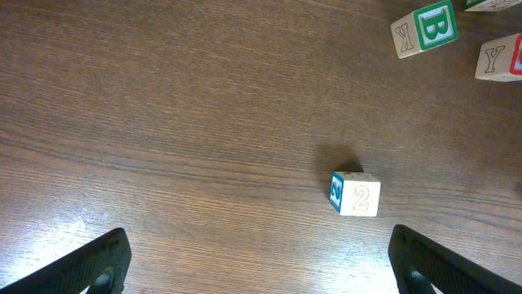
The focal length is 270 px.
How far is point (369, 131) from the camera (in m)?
0.23
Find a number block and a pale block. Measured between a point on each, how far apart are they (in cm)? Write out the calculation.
Number block: at (356, 186), depth ≈ 20.9 cm
Pale block: at (499, 64), depth ≈ 21.0 cm
Offset across the image ≈ 15.1 cm
Depth offset = 21.0 - 20.9 = 0.1 cm
Straight-line distance = √(offset across the image² + depth offset²) = √(15.1² + 0.1²) = 15.1 cm
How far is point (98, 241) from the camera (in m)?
0.08
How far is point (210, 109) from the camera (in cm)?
22.5
